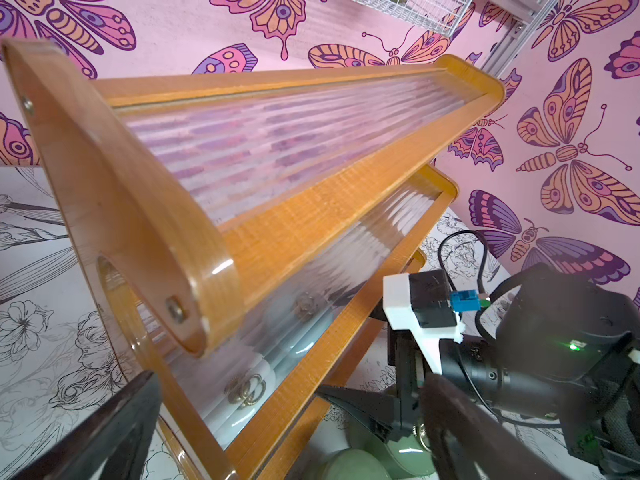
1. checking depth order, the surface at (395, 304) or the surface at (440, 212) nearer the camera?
The surface at (395, 304).
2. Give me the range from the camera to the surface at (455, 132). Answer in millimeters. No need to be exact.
246 millimetres.
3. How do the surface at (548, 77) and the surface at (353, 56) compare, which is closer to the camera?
The surface at (353, 56).
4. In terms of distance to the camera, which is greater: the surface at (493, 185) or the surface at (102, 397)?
The surface at (493, 185).
